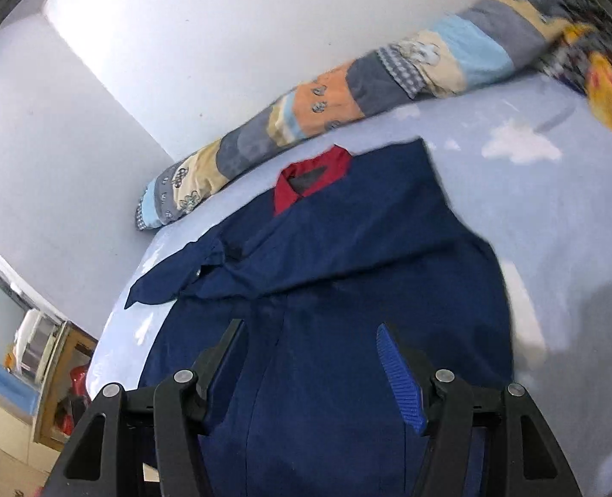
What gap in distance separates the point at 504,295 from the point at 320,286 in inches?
7.59

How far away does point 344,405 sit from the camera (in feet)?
0.633

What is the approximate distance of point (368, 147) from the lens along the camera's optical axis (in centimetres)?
48.8

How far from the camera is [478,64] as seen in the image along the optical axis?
14.52 inches

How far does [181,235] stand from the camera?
0.812 metres

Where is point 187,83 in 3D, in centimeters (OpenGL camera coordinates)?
(-56.8, 79.2, -99.6)

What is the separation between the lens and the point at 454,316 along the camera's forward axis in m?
0.186

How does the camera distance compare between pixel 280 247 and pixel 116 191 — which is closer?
pixel 280 247

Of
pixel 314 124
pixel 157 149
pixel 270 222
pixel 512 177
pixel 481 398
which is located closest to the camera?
pixel 481 398

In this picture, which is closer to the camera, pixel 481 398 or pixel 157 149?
pixel 481 398

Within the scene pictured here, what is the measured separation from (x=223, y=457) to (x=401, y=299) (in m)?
0.249

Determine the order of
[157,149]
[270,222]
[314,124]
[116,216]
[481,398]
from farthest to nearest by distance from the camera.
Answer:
1. [157,149]
2. [116,216]
3. [314,124]
4. [270,222]
5. [481,398]

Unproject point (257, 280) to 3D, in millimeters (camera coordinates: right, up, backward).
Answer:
(-67, -44, -361)

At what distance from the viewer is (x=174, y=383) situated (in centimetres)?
6.9

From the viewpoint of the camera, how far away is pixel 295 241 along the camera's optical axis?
1.203ft

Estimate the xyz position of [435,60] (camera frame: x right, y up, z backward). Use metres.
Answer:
(0.283, 0.419, -0.424)

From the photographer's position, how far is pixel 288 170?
54.1cm

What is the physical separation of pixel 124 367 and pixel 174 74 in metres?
1.226

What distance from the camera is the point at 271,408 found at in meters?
0.227

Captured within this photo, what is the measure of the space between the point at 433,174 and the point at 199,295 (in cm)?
40.9

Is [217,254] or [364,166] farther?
[217,254]

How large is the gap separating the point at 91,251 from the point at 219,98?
0.888 meters

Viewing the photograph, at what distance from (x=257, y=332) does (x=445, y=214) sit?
0.830ft
